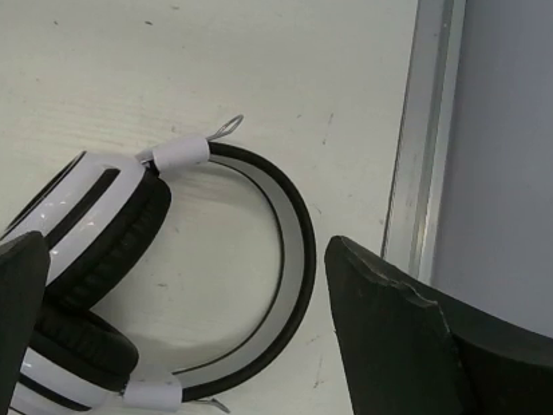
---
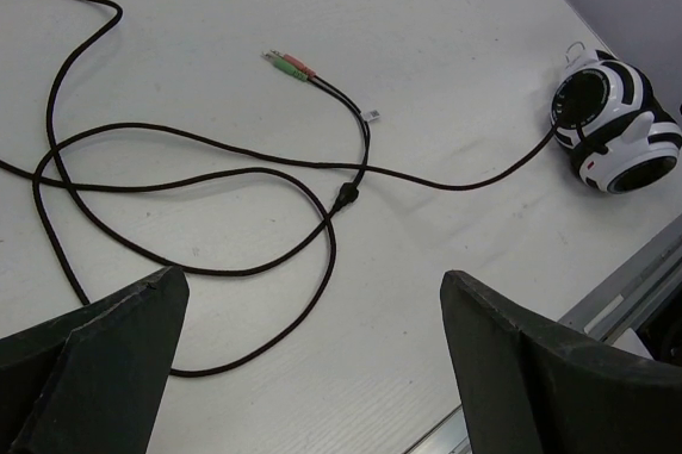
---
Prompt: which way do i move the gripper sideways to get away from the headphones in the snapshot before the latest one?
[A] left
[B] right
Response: [B]

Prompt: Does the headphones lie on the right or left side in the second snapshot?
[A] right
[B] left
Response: [A]

